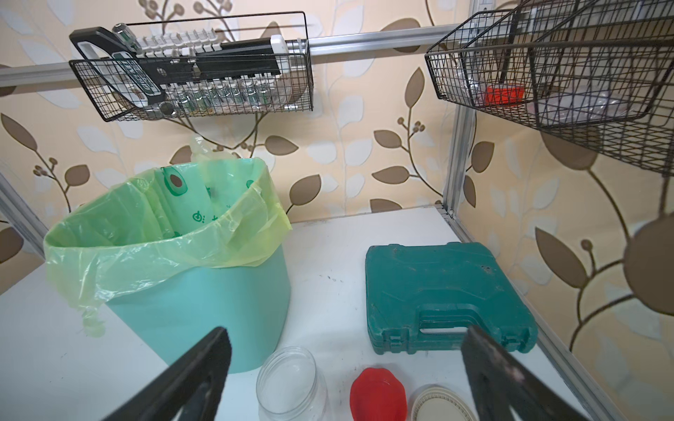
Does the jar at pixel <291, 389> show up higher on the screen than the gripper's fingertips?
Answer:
no
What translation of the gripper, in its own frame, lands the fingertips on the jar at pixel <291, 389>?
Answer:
54 millimetres to the left, 178 millimetres down, 75 millimetres forward
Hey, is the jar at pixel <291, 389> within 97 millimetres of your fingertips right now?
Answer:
no
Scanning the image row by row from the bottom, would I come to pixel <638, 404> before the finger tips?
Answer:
yes
